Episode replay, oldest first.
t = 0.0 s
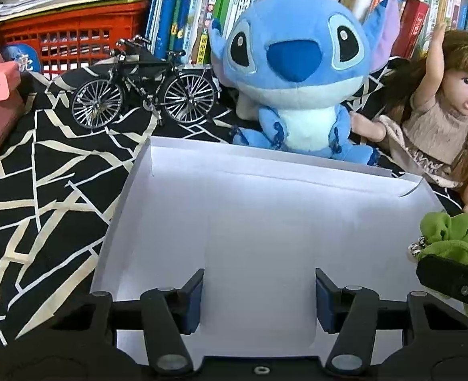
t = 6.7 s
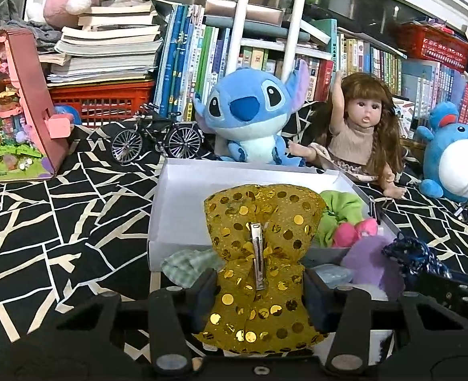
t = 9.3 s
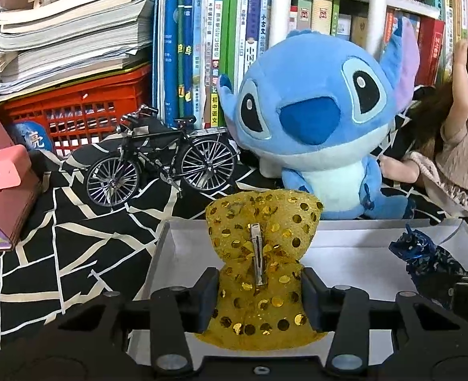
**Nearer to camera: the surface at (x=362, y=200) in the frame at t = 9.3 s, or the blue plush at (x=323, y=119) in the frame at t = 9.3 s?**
blue plush at (x=323, y=119) in the frame at t = 9.3 s

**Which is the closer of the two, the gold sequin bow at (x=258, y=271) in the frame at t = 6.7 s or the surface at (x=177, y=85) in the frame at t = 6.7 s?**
gold sequin bow at (x=258, y=271) in the frame at t = 6.7 s

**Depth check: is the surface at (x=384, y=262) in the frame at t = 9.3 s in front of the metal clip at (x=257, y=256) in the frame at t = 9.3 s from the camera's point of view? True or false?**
false

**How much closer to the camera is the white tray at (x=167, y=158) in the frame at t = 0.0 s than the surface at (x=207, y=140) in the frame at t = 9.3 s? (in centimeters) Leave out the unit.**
5.8

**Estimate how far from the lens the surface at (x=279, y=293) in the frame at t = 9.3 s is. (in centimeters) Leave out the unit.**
13.6

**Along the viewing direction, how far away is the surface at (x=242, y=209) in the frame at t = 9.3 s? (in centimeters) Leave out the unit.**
17.9

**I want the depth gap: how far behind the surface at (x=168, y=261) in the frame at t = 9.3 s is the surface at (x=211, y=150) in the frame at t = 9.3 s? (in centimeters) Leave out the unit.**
9.3

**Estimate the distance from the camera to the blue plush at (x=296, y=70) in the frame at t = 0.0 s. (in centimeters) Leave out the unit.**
24.3

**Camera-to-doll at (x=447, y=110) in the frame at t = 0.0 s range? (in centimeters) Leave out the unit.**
30.7

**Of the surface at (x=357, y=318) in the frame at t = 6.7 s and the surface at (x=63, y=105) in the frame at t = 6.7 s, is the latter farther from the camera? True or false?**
true

